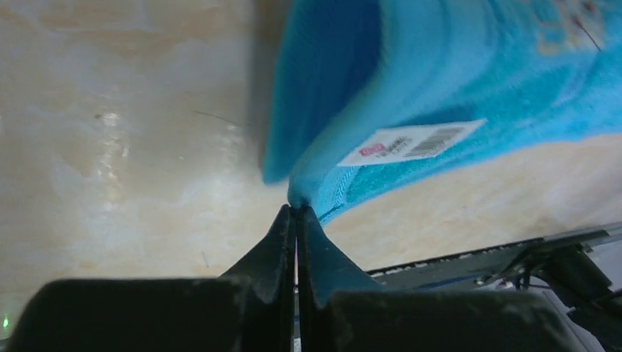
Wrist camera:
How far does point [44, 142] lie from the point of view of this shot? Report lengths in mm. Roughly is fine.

109 mm

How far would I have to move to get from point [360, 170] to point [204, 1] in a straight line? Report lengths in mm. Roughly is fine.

92 mm

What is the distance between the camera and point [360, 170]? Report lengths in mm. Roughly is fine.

160 mm

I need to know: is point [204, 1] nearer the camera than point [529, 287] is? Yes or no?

Yes

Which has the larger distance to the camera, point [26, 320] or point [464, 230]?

Point [464, 230]

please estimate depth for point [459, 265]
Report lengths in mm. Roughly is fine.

406 mm

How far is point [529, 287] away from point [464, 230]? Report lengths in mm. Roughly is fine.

290 mm

